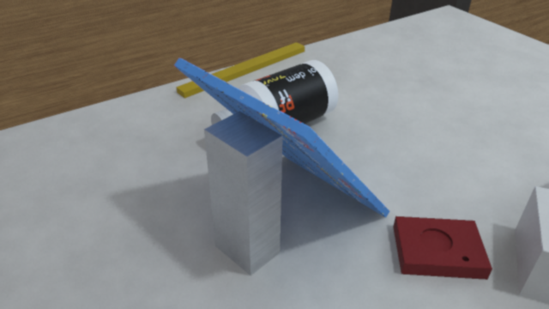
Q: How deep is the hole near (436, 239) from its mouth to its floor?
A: 3 mm
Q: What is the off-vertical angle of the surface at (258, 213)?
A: 0 deg
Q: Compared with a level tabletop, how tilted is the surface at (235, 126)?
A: 0 deg
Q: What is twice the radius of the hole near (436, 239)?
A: 27 mm
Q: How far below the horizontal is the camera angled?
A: 38 deg
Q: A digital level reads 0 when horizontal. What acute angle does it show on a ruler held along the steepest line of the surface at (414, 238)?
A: 0 deg
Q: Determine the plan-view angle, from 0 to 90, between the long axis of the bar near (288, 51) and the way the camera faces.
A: 49 deg
